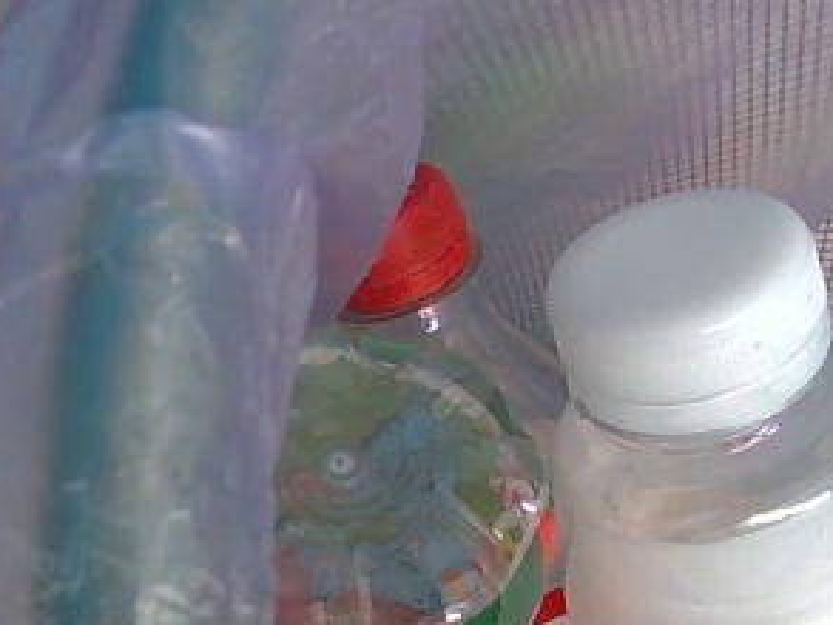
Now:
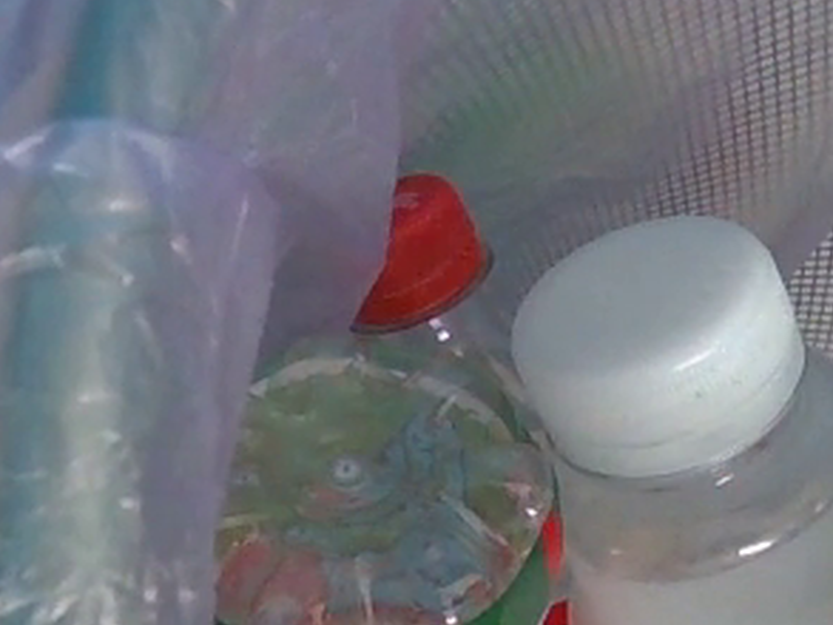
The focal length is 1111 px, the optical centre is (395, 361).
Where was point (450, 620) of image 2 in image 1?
[450, 618]
